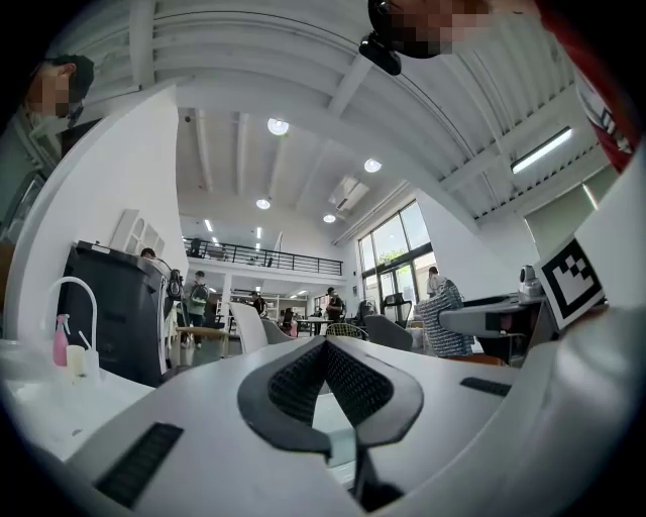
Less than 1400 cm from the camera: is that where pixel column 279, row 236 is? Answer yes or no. yes
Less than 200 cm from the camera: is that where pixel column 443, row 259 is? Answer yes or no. no
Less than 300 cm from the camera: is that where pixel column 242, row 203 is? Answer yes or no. no
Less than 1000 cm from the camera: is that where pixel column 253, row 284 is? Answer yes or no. yes
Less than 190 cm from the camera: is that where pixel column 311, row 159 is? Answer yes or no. no
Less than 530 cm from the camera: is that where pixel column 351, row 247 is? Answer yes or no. no
